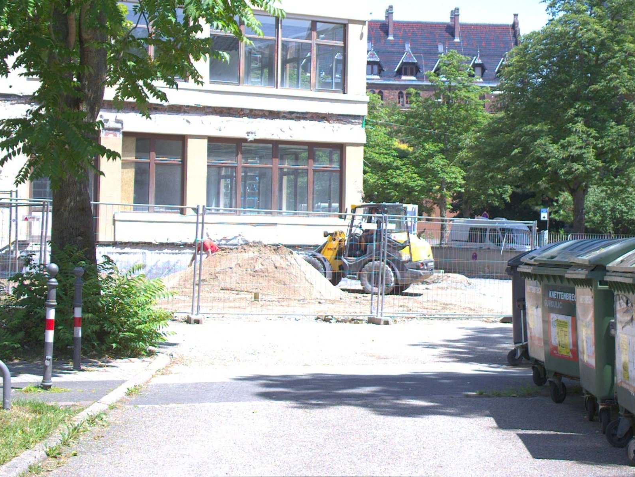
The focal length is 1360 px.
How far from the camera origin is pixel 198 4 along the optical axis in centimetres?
1220

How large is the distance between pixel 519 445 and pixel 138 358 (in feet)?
20.7

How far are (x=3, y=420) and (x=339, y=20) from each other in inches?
1472

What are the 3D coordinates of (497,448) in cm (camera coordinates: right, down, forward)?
(124, 145, 942)

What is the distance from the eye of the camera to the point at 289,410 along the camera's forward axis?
11394 millimetres

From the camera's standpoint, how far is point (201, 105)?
144 ft

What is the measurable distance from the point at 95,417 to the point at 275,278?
23994 mm

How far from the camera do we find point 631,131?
54331 mm

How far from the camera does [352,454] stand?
355 inches

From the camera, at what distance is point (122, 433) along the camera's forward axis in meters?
9.59

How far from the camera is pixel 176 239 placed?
143ft

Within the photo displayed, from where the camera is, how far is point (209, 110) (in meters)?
44.1

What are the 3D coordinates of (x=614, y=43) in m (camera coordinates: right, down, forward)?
(11.96, -7.80, 54.78)

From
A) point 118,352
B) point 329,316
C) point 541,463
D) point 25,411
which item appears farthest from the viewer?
point 329,316

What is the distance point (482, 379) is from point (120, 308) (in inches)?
160

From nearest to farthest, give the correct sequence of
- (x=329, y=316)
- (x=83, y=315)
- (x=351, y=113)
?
1. (x=83, y=315)
2. (x=329, y=316)
3. (x=351, y=113)

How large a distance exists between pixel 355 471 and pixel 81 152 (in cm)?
708

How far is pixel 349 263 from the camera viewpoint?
3758 centimetres

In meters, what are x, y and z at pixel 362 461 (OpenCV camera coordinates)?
(0.29, 1.42, 8.73)

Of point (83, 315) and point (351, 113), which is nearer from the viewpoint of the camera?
point (83, 315)

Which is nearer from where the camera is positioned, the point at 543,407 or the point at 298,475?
the point at 298,475

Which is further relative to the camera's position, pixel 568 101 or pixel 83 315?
pixel 568 101

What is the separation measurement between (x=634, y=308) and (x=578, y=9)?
4762cm
